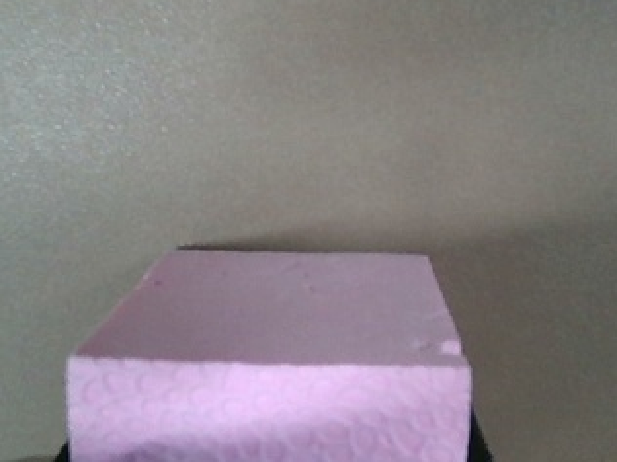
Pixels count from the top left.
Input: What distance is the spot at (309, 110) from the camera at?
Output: around 16.8 cm
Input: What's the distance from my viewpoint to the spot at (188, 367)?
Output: around 11.5 cm
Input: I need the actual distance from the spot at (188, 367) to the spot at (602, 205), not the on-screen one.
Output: around 10.1 cm
